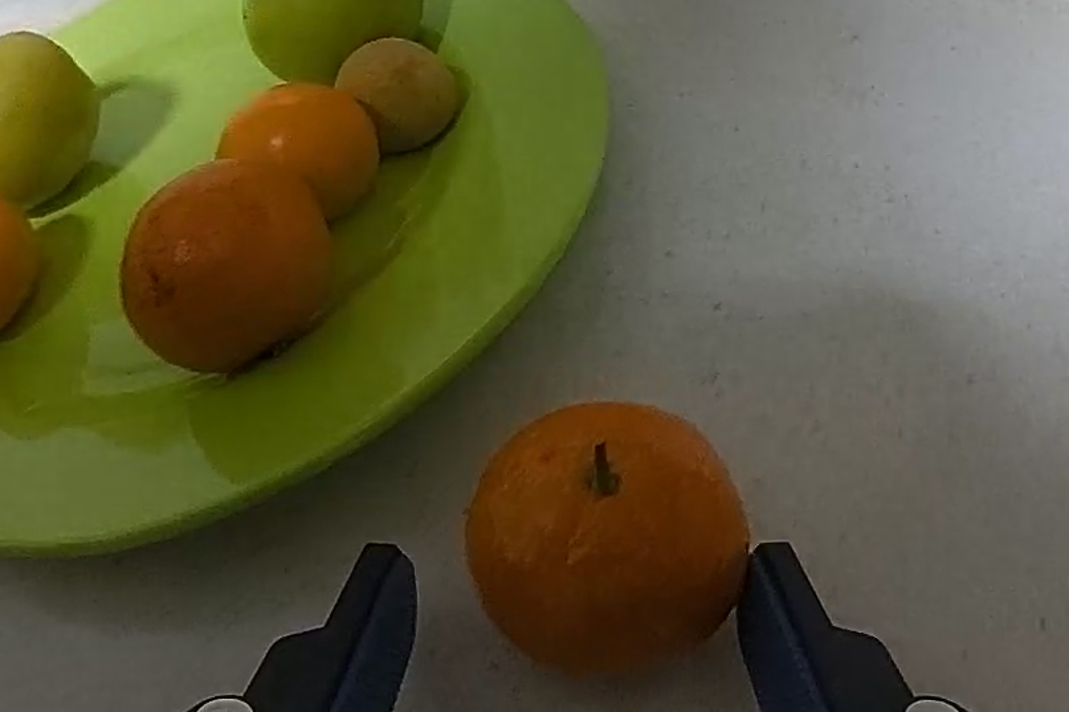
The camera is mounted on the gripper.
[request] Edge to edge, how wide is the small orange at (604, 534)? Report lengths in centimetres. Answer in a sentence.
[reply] The small orange at (604, 534) has a width of 3.6 centimetres.
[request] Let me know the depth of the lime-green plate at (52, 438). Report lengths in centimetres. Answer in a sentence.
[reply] The z-distance from the camera to the lime-green plate at (52, 438) is 13.9 centimetres.
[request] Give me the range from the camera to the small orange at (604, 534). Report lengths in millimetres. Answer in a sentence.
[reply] The distance from the camera to the small orange at (604, 534) is 98 millimetres.
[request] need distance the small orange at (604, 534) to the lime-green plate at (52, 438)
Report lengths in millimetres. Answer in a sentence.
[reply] The distance of the small orange at (604, 534) from the lime-green plate at (52, 438) is about 116 millimetres.
